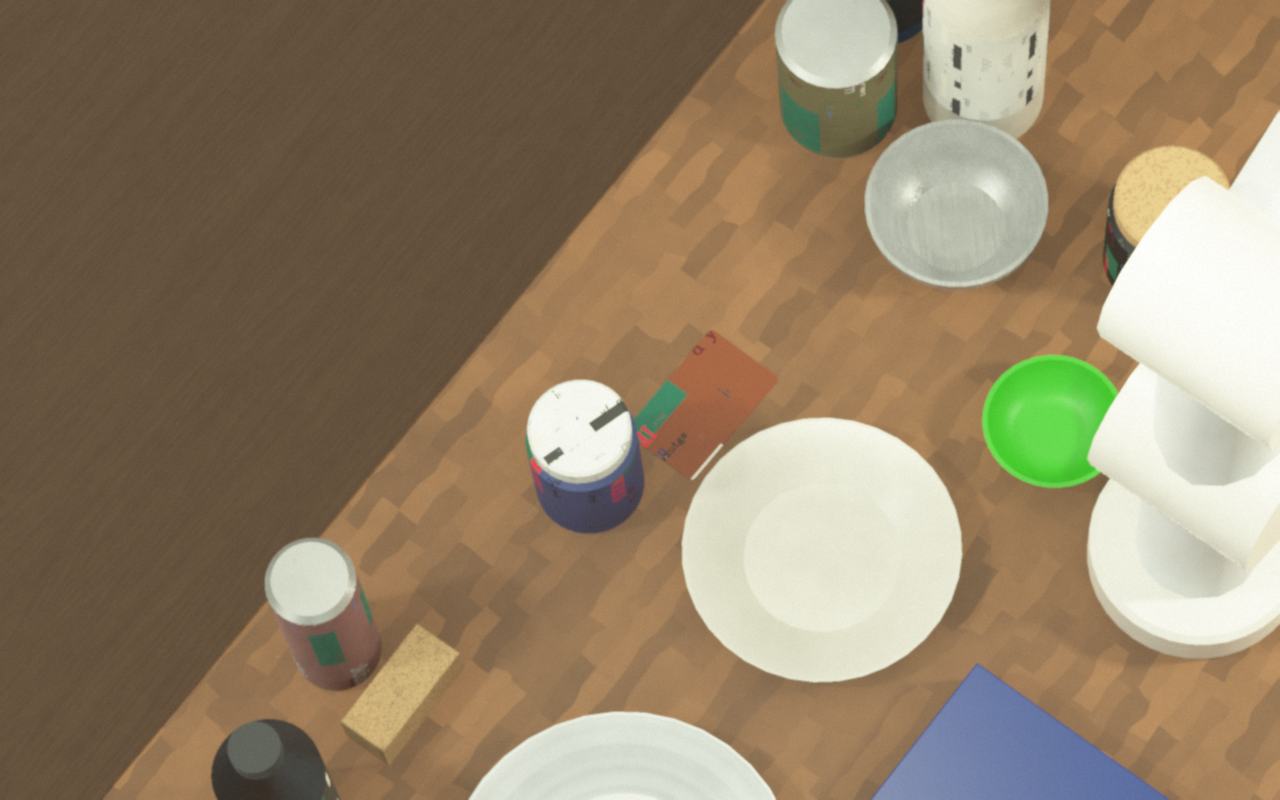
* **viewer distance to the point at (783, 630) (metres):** 2.51
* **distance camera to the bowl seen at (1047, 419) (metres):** 2.55
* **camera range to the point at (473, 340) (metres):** 3.51
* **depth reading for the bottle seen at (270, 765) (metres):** 2.33
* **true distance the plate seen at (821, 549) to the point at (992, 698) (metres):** 0.15
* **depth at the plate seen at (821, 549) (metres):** 2.53
